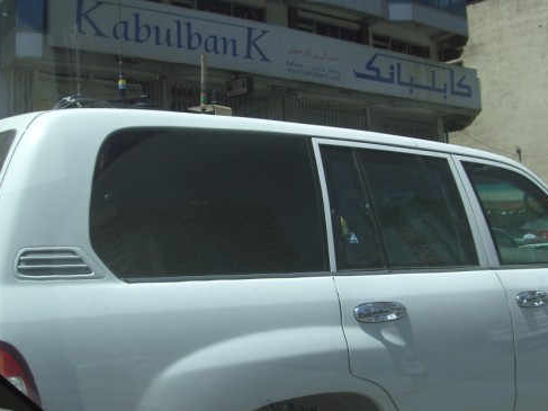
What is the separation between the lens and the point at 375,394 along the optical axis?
2.32m

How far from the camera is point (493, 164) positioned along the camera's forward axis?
3326mm

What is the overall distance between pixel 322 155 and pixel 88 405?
54.3 inches

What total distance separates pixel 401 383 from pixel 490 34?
101 feet

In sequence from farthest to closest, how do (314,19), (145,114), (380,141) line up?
(314,19), (380,141), (145,114)

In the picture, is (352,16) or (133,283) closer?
(133,283)

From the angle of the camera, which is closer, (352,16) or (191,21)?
(191,21)

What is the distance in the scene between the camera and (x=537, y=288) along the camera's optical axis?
10.1 feet

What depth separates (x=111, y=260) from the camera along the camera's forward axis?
76.5 inches

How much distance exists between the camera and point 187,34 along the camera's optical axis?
13.6 m

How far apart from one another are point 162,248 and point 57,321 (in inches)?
17.1

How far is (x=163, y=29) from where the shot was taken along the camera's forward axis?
13.3 m

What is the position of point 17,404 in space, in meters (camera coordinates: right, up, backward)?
(-0.70, -0.55, -1.66)

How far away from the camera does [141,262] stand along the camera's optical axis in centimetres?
200

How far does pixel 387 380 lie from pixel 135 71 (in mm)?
12146

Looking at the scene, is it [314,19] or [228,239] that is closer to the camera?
[228,239]

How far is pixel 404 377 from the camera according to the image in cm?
242

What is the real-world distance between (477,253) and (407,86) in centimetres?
1553

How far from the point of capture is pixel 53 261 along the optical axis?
185 cm

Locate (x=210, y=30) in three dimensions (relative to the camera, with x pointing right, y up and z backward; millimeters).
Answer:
(-1455, 4030, -13953)

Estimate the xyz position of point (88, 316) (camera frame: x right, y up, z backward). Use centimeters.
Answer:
(-55, -33, -181)

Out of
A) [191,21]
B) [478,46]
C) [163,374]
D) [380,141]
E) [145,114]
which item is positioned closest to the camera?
[163,374]

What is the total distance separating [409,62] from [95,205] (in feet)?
56.1
